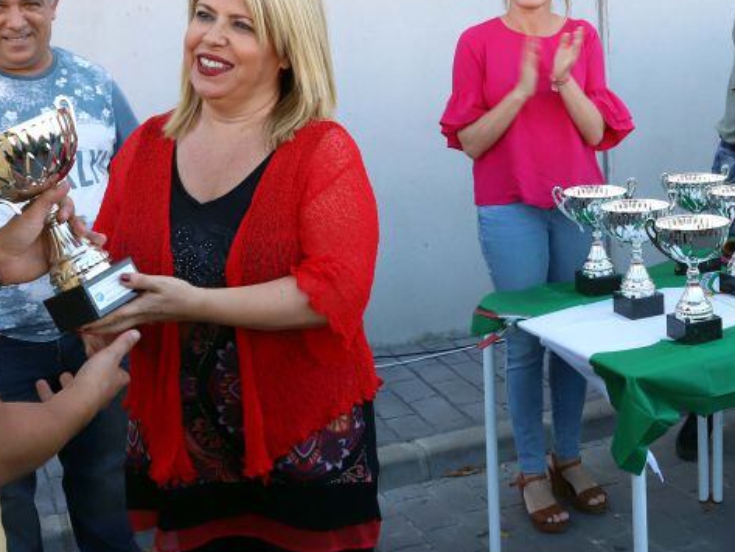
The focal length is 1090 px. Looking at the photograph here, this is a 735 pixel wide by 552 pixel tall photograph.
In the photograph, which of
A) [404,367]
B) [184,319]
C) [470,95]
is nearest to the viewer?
[184,319]

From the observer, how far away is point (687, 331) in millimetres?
2710

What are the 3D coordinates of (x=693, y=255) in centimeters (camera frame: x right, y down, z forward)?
(88, -5, 286)

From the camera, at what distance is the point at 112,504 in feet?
11.1

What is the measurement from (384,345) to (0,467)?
13.5 feet

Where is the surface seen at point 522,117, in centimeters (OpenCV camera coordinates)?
(51, -53, 357)

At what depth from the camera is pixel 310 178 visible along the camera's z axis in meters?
2.06

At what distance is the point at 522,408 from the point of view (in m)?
3.68

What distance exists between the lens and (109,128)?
3.22 meters

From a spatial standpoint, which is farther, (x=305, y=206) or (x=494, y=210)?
(x=494, y=210)

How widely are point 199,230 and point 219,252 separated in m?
0.06

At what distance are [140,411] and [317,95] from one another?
27.7 inches

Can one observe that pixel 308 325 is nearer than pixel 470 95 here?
Yes

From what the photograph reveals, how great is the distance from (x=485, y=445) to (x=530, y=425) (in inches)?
11.0

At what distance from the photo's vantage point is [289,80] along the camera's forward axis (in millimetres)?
2208

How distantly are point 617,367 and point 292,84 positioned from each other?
1058 mm

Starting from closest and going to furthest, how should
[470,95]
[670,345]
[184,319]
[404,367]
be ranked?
1. [184,319]
2. [670,345]
3. [470,95]
4. [404,367]

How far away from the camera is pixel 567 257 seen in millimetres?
3688

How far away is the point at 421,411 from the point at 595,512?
1080 millimetres

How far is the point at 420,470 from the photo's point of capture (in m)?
4.21

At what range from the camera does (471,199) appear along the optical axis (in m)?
5.47

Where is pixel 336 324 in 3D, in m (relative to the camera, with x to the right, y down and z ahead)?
(-0.05, 0.08, 2.02)

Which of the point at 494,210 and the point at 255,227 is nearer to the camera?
the point at 255,227
